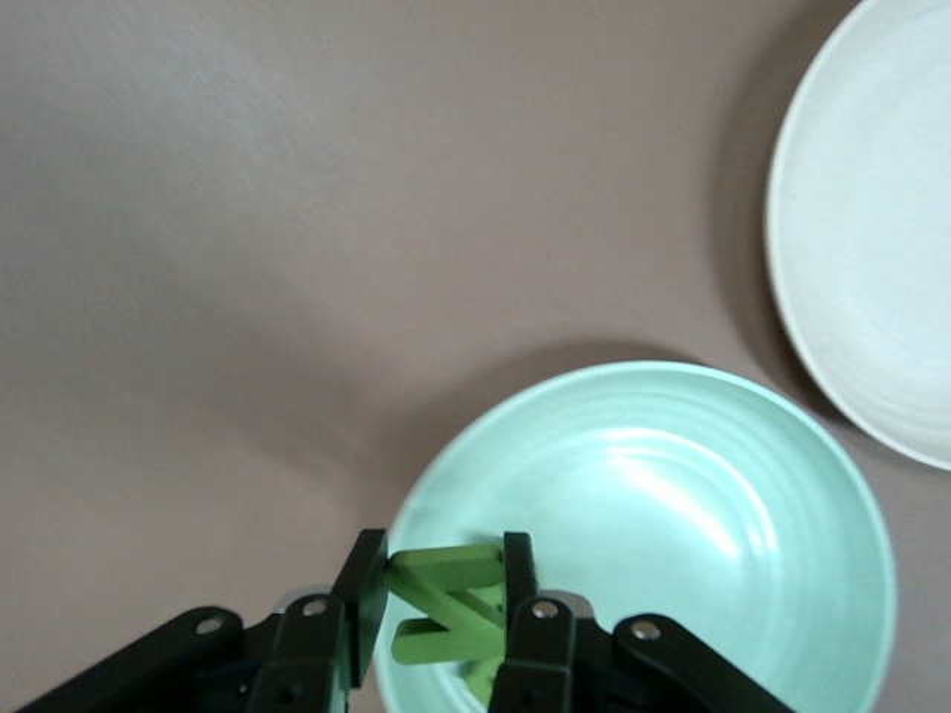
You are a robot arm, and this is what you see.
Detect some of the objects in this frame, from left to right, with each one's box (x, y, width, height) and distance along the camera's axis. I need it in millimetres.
- mint green plate: [376, 362, 520, 351]; 235 mm
- white plate: [767, 0, 184, 469]; 227 mm

